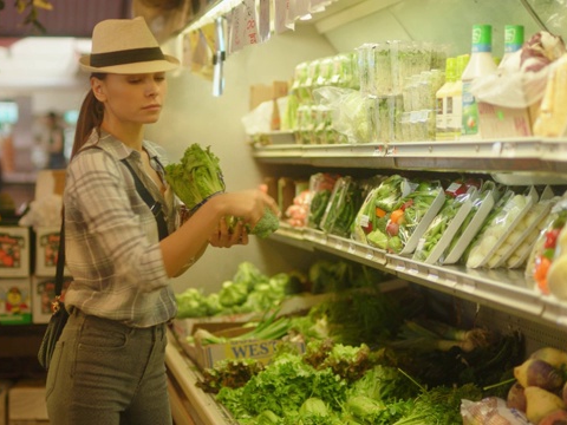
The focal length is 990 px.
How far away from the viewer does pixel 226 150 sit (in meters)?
6.68

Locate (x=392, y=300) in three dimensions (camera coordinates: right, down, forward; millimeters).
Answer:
(598, 482, 5415)

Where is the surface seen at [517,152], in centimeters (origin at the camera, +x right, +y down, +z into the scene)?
(65, -17, 277)

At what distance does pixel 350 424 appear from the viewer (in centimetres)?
407

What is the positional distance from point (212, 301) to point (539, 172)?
12.3 feet

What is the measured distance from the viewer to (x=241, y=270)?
21.3 feet

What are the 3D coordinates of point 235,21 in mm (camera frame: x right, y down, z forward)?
(-237, -945, 4874)

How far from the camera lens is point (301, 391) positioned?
4407mm

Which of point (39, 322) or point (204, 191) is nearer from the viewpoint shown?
point (204, 191)

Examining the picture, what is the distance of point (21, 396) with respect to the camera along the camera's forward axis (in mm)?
6692

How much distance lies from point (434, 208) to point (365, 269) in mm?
1978

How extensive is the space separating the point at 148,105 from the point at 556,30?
1560 mm

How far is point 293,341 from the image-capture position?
5.18 meters

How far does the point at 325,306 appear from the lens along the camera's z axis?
554cm

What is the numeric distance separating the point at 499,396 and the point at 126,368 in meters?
1.48

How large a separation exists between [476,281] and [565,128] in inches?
28.8

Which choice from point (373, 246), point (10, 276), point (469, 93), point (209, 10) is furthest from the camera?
point (10, 276)

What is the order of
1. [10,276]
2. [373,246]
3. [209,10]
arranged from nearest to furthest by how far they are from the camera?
[373,246], [209,10], [10,276]

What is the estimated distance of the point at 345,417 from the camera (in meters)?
4.20

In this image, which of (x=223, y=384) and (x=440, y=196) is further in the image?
(x=223, y=384)

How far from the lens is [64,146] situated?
47.8ft

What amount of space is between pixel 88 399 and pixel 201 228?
71 centimetres

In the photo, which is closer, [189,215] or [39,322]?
[189,215]
